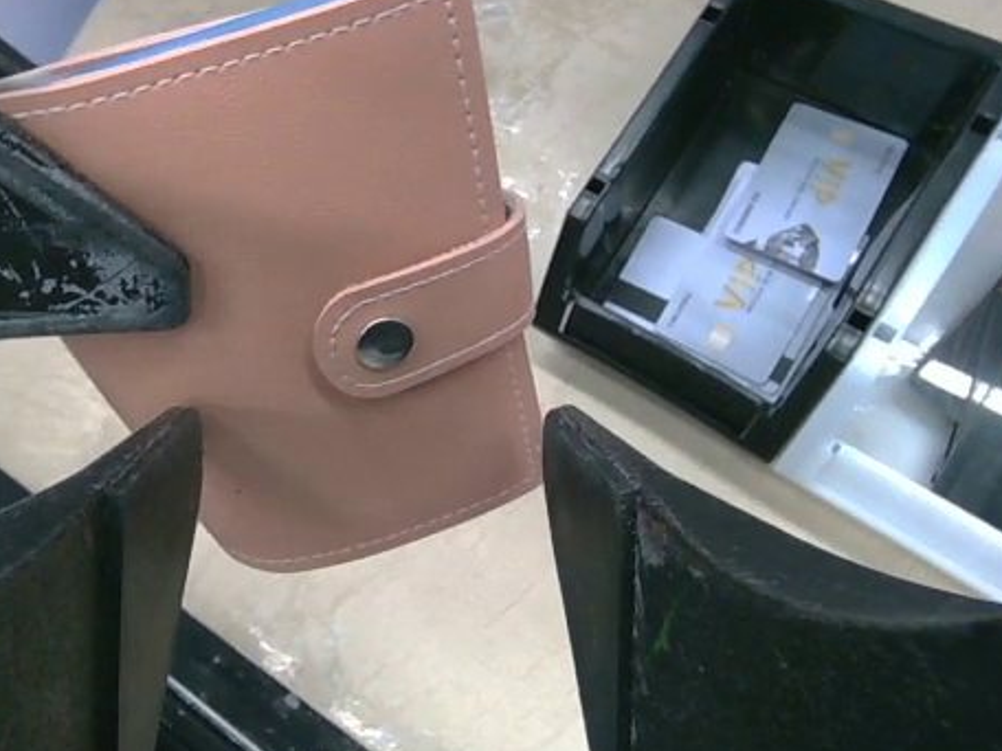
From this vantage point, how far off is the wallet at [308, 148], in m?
0.130 metres
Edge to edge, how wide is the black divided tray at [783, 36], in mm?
119 millimetres
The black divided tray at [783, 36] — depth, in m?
0.386 metres
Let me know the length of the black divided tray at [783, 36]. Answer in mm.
183 millimetres
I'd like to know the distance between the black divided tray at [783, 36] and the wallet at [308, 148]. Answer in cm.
33.8 centimetres
